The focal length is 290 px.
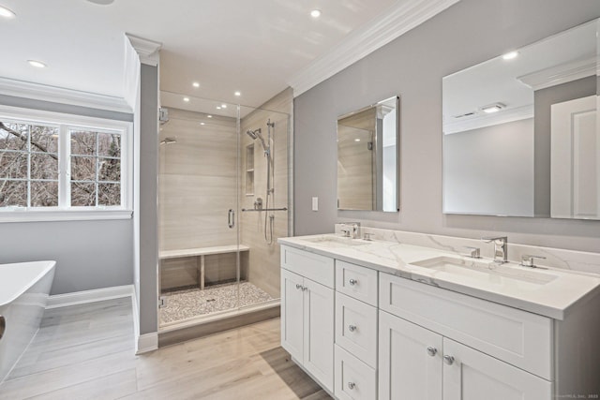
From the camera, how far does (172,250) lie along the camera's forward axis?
290cm

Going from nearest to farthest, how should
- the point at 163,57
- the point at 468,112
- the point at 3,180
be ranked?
the point at 468,112 → the point at 163,57 → the point at 3,180

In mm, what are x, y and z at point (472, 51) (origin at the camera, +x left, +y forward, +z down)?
(-961, 1588, -828)

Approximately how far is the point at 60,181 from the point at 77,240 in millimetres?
714

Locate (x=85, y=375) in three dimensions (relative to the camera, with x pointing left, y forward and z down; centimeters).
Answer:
(150, 200, 123)

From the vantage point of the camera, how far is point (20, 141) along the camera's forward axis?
3.18m

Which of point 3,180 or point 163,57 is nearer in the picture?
point 163,57

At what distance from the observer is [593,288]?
0.98m

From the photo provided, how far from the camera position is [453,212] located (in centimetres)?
165

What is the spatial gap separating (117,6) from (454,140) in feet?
7.56

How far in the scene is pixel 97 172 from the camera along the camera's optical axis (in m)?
3.55

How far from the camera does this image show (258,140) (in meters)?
3.38

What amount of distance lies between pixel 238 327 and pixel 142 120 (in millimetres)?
2045

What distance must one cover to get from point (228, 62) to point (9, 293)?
291 centimetres

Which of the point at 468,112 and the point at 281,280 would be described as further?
the point at 281,280

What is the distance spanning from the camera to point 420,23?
72.9 inches

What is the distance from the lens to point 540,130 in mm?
1330

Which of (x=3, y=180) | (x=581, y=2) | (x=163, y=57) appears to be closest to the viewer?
(x=581, y=2)

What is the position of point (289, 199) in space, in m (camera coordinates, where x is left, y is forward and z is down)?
(0.12, 3.25, -0.01)

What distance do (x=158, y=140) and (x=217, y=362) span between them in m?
1.83

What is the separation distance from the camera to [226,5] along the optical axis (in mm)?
1901

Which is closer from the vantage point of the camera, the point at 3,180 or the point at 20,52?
the point at 20,52

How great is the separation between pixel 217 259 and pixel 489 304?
2.98 meters
